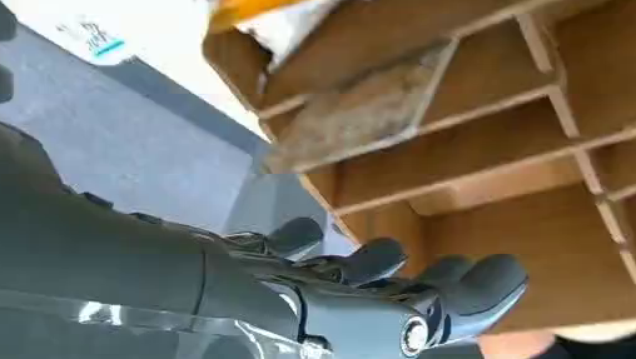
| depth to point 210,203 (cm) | 217.2 |
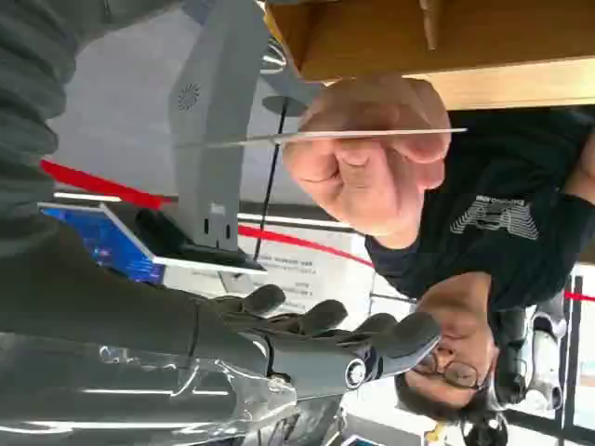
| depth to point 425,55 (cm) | 24.4 |
